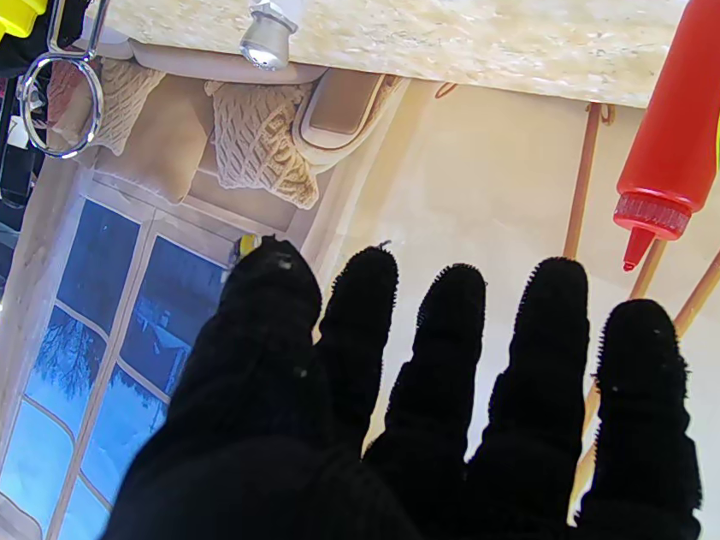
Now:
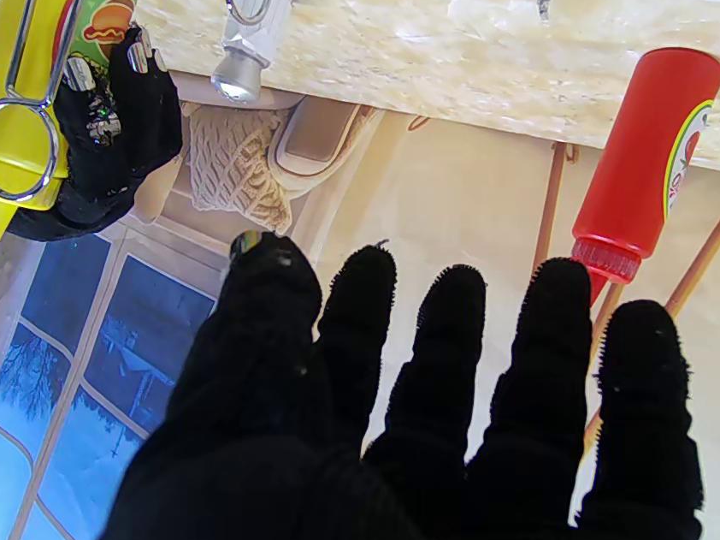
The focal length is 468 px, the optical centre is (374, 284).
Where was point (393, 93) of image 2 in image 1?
[420, 59]
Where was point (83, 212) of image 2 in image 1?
moved
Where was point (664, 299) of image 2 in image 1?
[706, 263]
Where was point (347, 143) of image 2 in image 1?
[372, 114]
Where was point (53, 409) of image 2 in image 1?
[91, 387]
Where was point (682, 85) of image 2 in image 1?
out of view
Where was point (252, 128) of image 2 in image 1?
[276, 104]
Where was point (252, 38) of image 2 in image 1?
[280, 1]
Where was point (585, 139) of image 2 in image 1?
[623, 97]
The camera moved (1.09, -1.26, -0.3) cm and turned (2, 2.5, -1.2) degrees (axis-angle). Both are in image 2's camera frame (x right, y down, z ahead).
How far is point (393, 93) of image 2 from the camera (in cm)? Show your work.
In image 1: (420, 59)
Lens distortion: small
Corrected for the turn = (420, 59) rotated by (-2, -2.5, 1.2) degrees = (403, 80)
Disparity in y = 80 - 93 = -13 px
Pixels from centre = 80 - 284 = -204 px
Depth = (focal length * move down - pixels from centre * move ahead) / disparity = (468 * (-1.26) - (-204) * (-0.3)) / (-13) = (-589.68 - 61.2) / (-13) = -650.88 / (-13) = 50.1 cm
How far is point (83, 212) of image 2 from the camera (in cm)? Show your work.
In image 1: it moved, so can't triangulate
Depth by eye ≈ 22.4 cm
